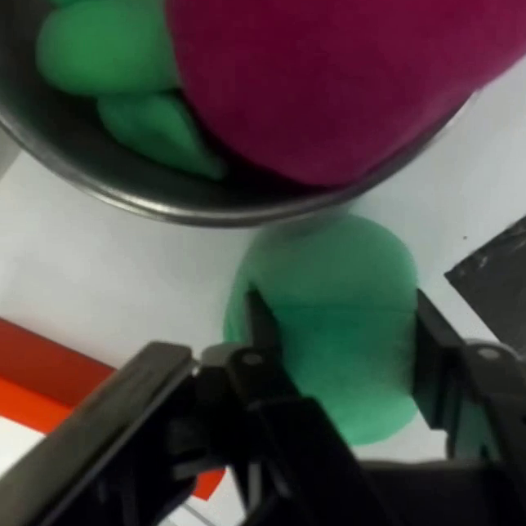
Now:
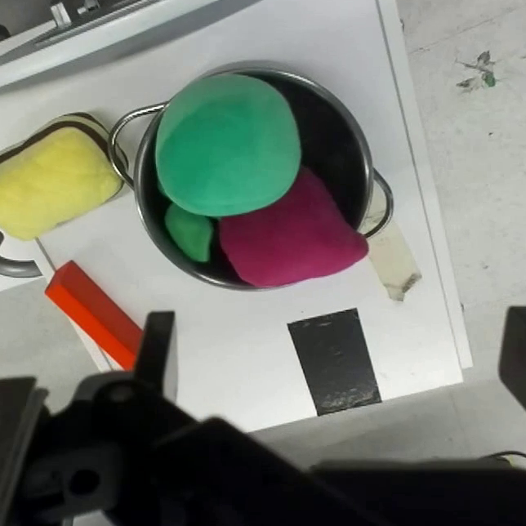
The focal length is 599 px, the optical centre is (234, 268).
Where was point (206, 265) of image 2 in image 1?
[209, 183]
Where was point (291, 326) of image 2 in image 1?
[454, 276]
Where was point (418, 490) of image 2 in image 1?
on the gripper
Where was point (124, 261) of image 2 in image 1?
[86, 281]
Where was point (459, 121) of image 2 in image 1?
hidden
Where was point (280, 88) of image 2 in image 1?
out of view
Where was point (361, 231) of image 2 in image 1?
out of view
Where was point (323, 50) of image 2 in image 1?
out of view
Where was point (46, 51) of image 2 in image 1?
out of view
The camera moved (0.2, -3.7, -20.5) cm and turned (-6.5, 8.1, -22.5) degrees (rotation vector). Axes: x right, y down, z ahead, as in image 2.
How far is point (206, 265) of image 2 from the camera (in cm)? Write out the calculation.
Match in image 1: (209, 183)
Lens distortion: small
Corrected for the turn = (209, 183) rotated by (6.5, -8.1, 22.5) degrees = (173, 92)
Parallax in y = 92 - 265 = -173 px
Pixels from centre = 92 - 268 = -176 px
Depth = (focal length × move down - pixels from centre × move ahead) / parallax = (599 × (-3.7) - (-176) × (-20.5)) / (-173) = (-2216.3 - 3608) / (-173) = -5824.3 / (-173) = 33.7 cm
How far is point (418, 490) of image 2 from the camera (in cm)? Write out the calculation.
Match in image 1: it moves with the camera, so can't triangulate
Depth ≈ 9.1 cm
